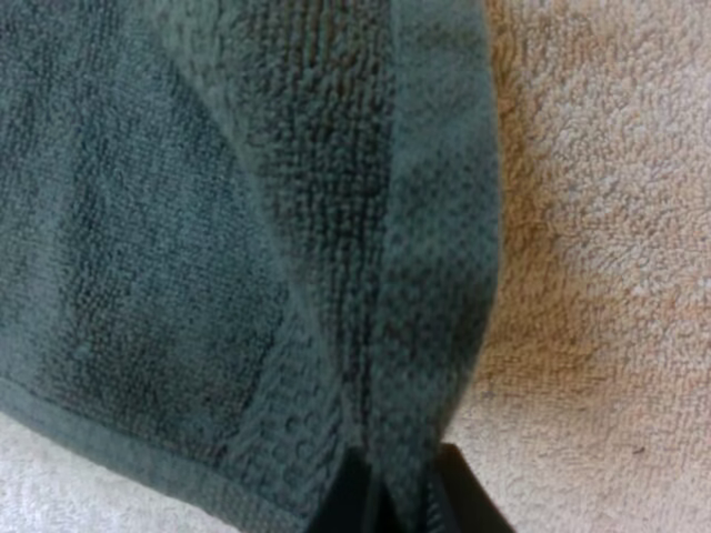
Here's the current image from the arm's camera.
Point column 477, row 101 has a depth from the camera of 14.6 centimetres.
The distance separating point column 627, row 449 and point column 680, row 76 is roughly 11.7 centimetres.
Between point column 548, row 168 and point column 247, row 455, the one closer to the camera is point column 247, row 455.
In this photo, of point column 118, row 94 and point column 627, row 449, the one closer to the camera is point column 118, row 94.
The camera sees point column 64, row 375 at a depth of 16.6 centimetres.
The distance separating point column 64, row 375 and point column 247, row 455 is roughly 4.9 centimetres.
